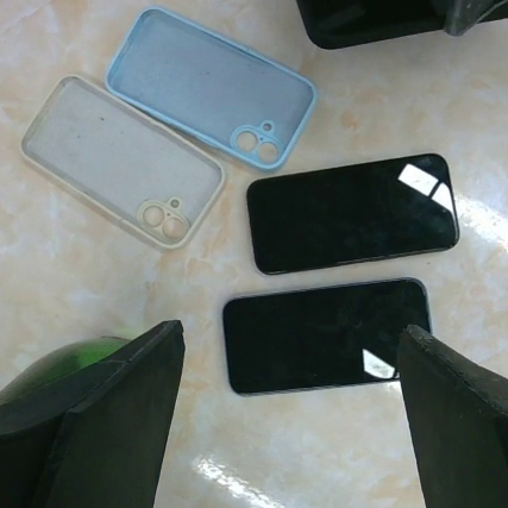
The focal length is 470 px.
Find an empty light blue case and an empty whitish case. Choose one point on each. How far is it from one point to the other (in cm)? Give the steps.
Empty light blue case: pixel (211, 87), depth ≈ 34.8 cm
Empty whitish case: pixel (124, 158), depth ≈ 35.0 cm
Gap in the image plane ≈ 8.5 cm
Depth gap = 35.0 − 34.8 = 0.2 cm
Straight-line distance = √(gap in the image plane² + depth gap²) = √(8.5² + 0.2²) = 8.5 cm
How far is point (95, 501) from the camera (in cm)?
8.6
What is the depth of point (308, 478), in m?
0.333
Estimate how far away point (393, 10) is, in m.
0.342
